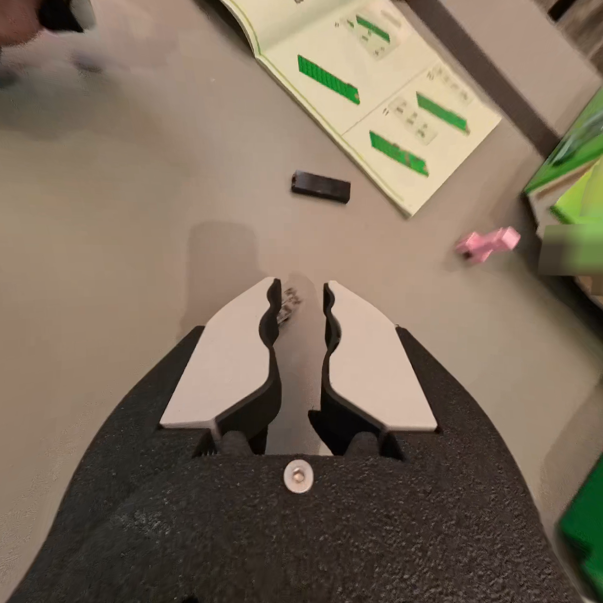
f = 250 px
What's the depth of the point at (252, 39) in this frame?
216 millimeters
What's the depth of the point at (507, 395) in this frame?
225 millimeters
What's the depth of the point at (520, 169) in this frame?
277 millimeters
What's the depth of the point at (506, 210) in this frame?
262 millimeters
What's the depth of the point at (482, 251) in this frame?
221 millimeters
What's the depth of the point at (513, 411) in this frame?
223 millimeters
